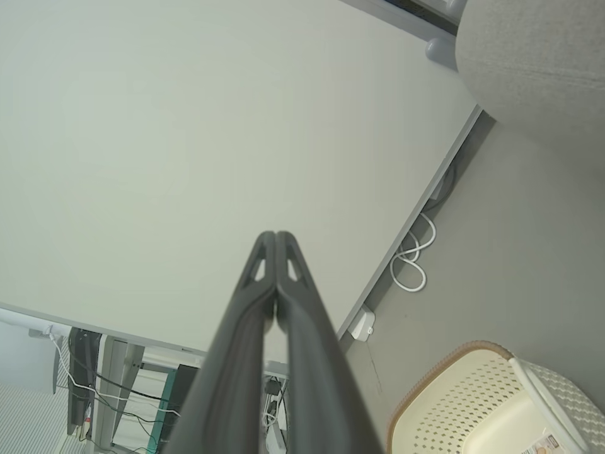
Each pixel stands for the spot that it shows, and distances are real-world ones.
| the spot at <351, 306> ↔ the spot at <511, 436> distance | 18.6 inches |
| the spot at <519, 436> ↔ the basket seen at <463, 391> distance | 3.8 inches |
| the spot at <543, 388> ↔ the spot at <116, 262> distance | 33.2 inches |
